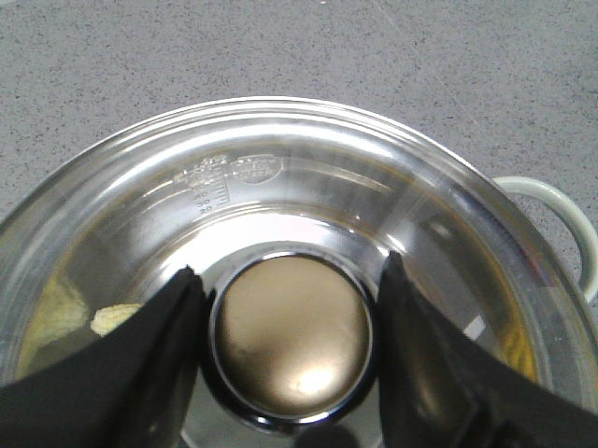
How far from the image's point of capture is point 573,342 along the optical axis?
17.9 cm

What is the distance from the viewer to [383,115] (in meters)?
0.390

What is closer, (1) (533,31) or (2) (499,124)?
(2) (499,124)

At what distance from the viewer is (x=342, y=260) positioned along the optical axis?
11.8 centimetres

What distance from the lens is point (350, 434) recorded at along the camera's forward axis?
7.4cm

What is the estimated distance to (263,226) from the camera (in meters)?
0.263

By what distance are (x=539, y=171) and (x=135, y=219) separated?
31.2 centimetres

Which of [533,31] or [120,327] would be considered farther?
[533,31]

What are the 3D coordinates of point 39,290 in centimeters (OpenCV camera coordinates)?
(-10.5, 3.5, 18.7)

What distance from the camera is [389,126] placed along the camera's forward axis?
21.6 centimetres

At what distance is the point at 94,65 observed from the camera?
0.400 metres

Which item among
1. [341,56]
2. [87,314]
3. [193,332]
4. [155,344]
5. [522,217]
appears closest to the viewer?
[155,344]

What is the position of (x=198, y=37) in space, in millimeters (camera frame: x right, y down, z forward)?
(-92, -151, 420)

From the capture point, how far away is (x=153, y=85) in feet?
1.290

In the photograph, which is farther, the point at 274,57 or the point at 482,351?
the point at 274,57

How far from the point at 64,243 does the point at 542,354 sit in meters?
0.202

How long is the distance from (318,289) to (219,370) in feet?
0.098

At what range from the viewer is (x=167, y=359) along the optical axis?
89 millimetres

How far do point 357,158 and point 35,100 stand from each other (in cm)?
30.0

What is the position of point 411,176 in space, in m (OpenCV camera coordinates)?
(0.053, -0.013, 0.219)

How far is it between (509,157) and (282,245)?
1.027 feet

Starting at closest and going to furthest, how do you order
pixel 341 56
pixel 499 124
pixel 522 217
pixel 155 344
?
pixel 155 344 < pixel 522 217 < pixel 499 124 < pixel 341 56

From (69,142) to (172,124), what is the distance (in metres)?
0.196
